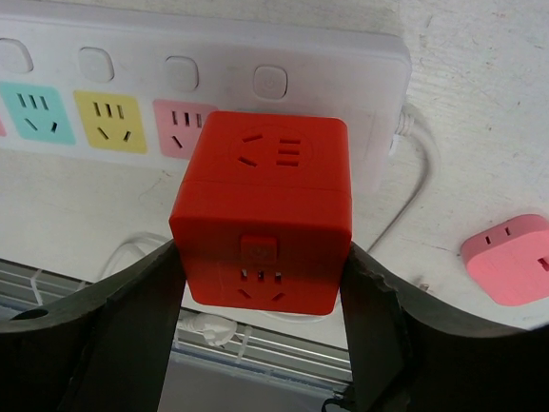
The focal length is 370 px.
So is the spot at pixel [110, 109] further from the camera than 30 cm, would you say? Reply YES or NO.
NO
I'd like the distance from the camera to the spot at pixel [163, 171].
~25.3 cm
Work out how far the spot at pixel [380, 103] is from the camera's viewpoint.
~16.8 cm
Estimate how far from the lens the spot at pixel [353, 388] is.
~41.2 cm
